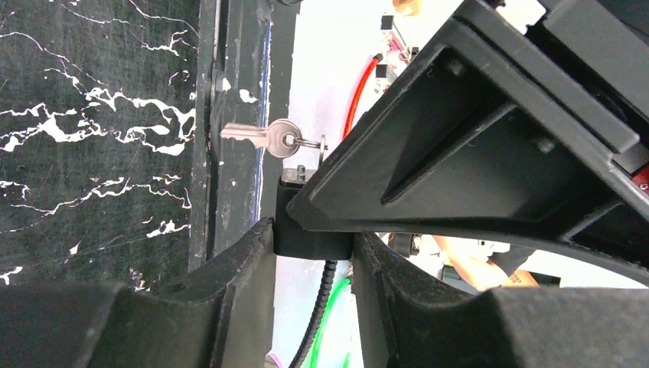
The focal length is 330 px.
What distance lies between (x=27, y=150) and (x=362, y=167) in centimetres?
18.5

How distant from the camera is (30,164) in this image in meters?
0.177

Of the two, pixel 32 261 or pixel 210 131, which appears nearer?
pixel 32 261

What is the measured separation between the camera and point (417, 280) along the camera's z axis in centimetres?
8.1

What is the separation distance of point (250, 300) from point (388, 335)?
37mm

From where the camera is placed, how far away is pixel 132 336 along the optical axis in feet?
0.125

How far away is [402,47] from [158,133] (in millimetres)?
772

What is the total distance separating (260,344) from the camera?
0.334 ft

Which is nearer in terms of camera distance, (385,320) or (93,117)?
(385,320)

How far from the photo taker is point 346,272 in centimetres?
75.2

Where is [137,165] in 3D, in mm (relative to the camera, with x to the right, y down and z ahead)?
(-130, -16, 235)

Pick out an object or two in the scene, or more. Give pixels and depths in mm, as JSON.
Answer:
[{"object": "lock", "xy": [312, 245], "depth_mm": 128}]

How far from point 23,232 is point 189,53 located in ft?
0.550

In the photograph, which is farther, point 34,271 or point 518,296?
point 34,271

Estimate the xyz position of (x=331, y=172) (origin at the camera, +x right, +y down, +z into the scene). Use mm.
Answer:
(4, -4, 98)

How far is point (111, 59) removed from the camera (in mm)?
207

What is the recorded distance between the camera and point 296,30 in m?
0.408

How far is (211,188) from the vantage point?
31.6cm
